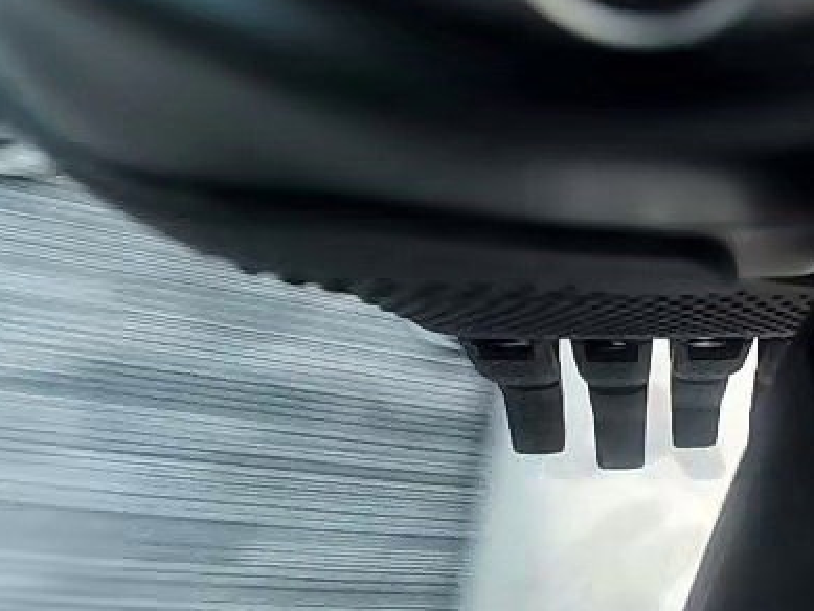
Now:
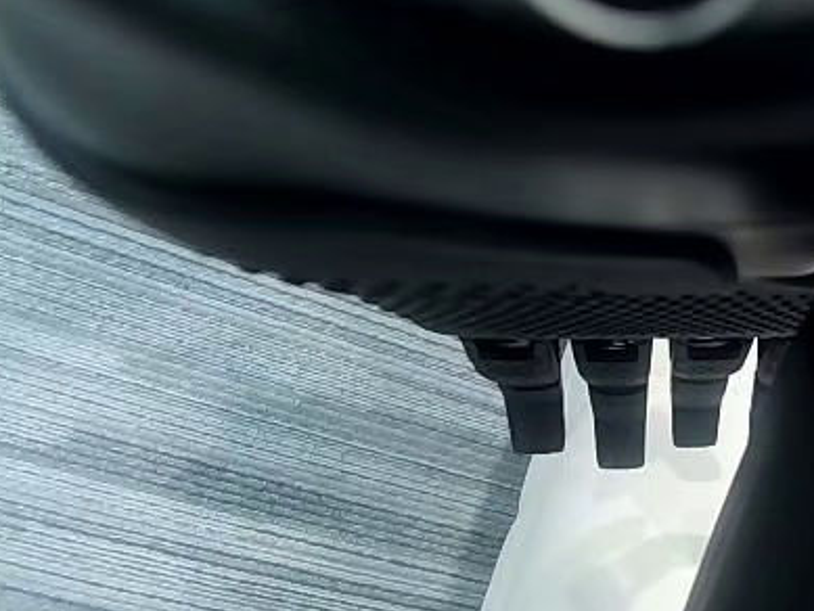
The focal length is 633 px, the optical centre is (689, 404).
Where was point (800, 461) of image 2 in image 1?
on the gripper
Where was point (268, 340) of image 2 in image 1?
hidden
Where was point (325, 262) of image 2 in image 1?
on the gripper
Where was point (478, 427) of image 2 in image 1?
hidden
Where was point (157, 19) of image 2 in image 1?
on the gripper
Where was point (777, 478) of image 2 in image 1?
on the gripper
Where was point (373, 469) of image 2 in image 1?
[378, 357]
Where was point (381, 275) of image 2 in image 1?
on the gripper
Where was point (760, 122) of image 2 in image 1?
on the gripper
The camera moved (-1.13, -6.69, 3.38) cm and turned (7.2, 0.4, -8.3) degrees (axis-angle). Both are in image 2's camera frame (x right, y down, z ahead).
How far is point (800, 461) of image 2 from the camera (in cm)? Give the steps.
Match in image 1: it moves with the camera, so can't triangulate
Depth ≈ 7.1 cm
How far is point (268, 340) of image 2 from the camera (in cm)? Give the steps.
Match in image 1: hidden, so can't triangulate
Depth ≈ 54.6 cm
